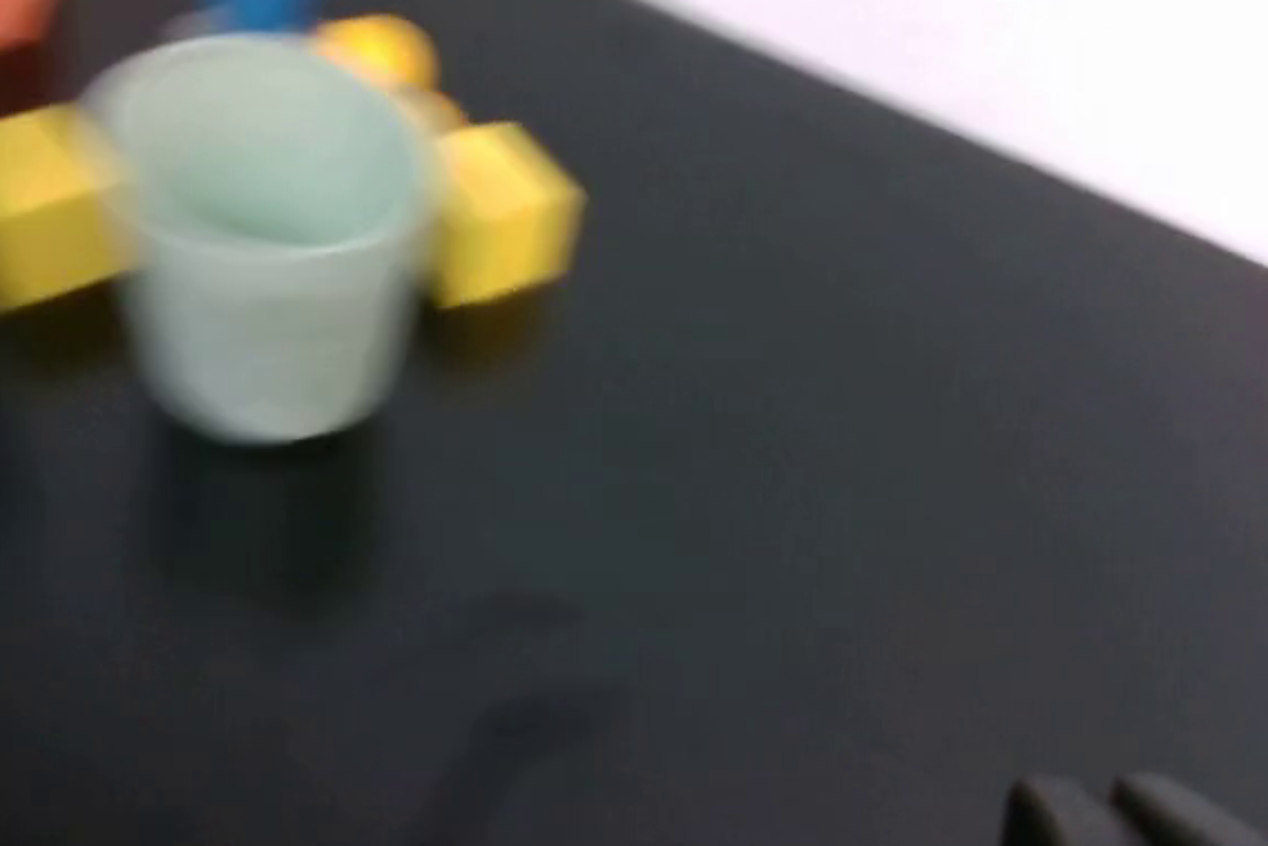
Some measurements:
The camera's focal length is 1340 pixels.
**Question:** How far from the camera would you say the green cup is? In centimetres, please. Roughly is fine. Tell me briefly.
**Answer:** About 39 cm from the camera.

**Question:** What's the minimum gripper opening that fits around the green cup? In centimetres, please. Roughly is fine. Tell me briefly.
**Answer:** Something like 7 cm.

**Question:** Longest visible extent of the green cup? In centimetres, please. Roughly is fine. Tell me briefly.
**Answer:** It's about 11 cm long.

